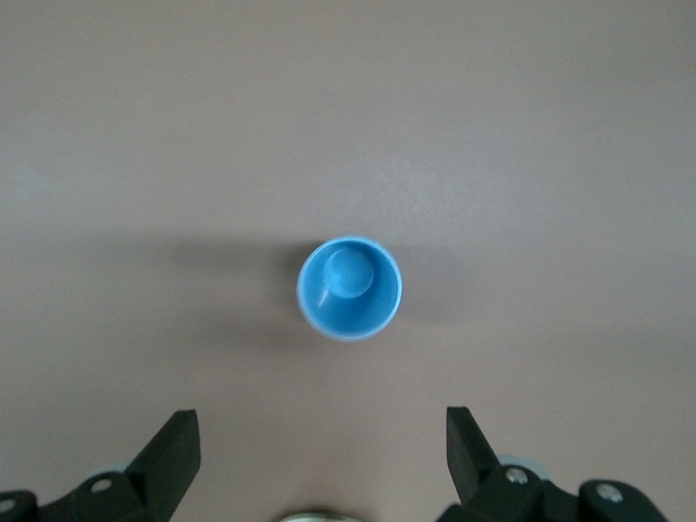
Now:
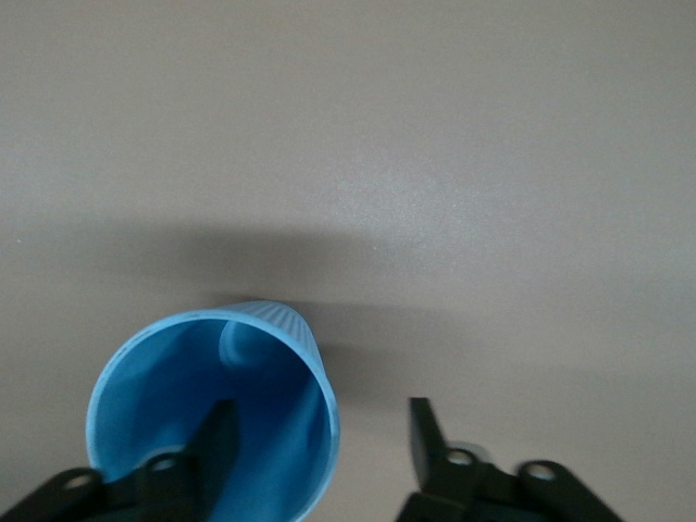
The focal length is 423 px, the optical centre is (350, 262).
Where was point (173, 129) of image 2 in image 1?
[294, 157]
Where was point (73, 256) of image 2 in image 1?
[243, 228]
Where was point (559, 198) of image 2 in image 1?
[506, 180]
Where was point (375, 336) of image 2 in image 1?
[409, 262]
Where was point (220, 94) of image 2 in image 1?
[318, 136]
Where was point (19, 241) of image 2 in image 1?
[215, 222]
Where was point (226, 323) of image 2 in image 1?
[327, 260]
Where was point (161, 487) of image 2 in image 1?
on the gripper
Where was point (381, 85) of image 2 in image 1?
[404, 125]
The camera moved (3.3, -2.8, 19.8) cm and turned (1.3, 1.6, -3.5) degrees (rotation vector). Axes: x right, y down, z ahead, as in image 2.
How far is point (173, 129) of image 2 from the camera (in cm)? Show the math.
Same point in image 1: (294, 157)
Lens distortion: small
With the camera's turn undone = (294, 157) rotated by (-1.3, -1.6, 3.5) degrees = (289, 163)
Disparity in x = 289 - 173 = 116 px
Pixels from centre = 289 - 350 = -61 px
Depth = (focal length · move right - pixels from centre · move ahead) / disparity = (423 · 3.3 - (-61) · 19.8) / 116 = (1395.9 - (-1207.8)) / 116 = 2603.7 / 116 = 22.4 cm
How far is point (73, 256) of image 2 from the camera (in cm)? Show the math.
Same point in image 1: (243, 228)
Lens distortion: small
With the camera's turn undone = (243, 228) rotated by (-1.3, -1.6, 3.5) degrees = (233, 231)
Disparity in x = 233 - 73 = 160 px
Pixels from centre = 233 - 350 = -117 px
Depth = (focal length · move right - pixels from centre · move ahead) / disparity = (423 · 3.3 - (-117) · 19.8) / 160 = (1395.9 - (-2316.6)) / 160 = 3712.5 / 160 = 23.2 cm
